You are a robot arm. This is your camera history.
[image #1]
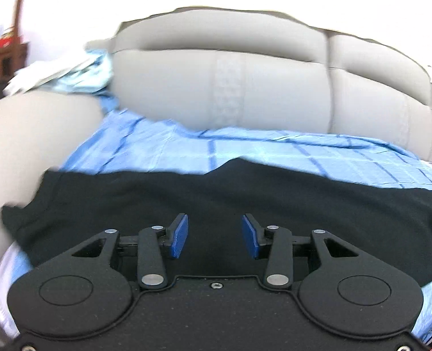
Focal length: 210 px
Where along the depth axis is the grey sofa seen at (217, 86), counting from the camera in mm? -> 509
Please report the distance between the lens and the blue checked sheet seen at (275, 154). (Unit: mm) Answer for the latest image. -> 419
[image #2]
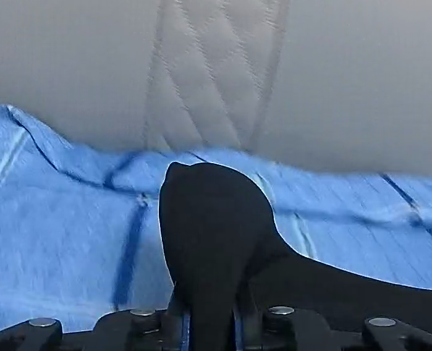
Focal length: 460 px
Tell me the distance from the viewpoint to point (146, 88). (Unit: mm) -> 317
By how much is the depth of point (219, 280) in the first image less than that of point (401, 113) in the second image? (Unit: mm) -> 265
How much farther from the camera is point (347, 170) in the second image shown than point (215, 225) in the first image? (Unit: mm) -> 98
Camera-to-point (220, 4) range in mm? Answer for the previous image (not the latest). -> 458
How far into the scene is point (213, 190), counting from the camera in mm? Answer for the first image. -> 275
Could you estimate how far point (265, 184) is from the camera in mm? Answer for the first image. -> 298
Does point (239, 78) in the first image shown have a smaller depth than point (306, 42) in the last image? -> no
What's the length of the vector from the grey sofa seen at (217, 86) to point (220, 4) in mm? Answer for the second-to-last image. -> 264
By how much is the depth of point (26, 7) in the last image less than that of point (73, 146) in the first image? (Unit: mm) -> 51
